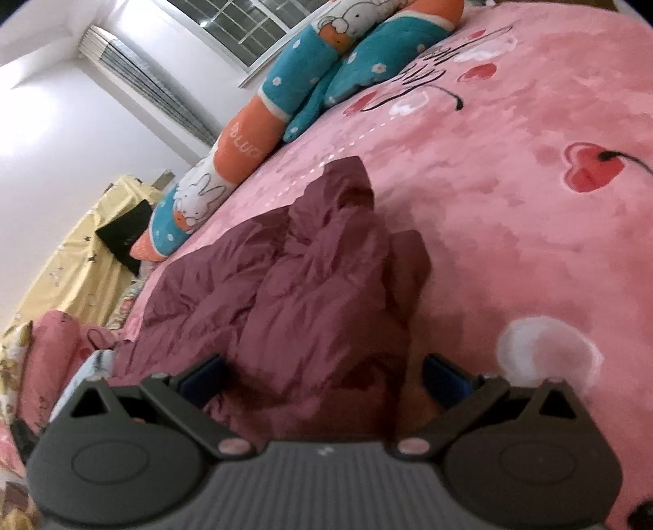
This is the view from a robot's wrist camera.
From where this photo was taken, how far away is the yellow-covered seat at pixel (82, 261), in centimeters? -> 109.3 centimeters
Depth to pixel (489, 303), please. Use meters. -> 0.124 meters
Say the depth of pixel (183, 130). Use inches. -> 75.3 inches
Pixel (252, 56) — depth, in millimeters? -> 1712 millimeters
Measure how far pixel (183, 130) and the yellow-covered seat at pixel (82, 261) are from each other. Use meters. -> 1.351 meters
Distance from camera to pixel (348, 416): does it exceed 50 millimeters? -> Yes
